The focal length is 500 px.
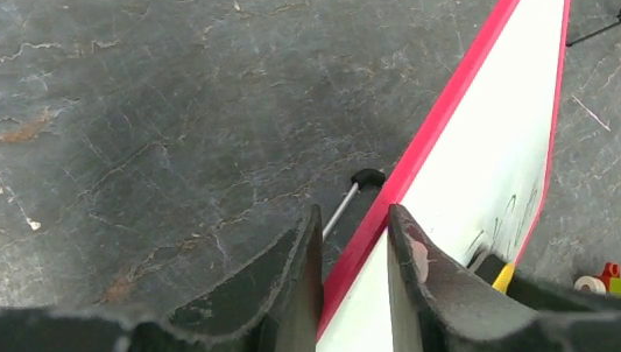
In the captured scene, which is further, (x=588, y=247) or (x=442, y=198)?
(x=588, y=247)

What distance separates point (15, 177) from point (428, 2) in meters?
0.318

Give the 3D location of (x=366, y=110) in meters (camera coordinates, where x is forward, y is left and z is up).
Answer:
(0.376, -0.043, 0.050)

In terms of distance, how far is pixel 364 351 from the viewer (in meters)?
0.171

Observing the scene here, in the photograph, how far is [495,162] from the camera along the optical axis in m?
0.235

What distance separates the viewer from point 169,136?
31.6 cm

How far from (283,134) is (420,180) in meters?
0.196

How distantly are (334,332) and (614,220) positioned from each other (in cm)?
46.8

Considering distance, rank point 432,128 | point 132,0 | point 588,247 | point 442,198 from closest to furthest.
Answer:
point 432,128 < point 442,198 < point 132,0 < point 588,247

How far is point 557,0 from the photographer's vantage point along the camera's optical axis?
8.73 inches

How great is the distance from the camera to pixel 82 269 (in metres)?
0.293

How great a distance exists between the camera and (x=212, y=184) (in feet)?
1.068

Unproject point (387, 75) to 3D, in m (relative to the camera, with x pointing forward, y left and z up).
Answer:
(0.387, -0.060, 0.079)

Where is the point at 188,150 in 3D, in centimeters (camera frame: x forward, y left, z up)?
(32.0, 7.5, 1.6)

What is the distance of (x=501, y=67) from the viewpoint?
0.192 m

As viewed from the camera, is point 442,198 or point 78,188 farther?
point 78,188

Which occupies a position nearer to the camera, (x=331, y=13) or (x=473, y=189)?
(x=473, y=189)

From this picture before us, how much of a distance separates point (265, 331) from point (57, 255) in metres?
0.258

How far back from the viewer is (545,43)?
235mm

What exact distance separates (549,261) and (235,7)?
1.158 ft

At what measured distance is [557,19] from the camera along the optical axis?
0.764 ft

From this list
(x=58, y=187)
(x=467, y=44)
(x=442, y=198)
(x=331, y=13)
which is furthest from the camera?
(x=467, y=44)

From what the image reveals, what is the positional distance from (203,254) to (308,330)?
0.742 feet
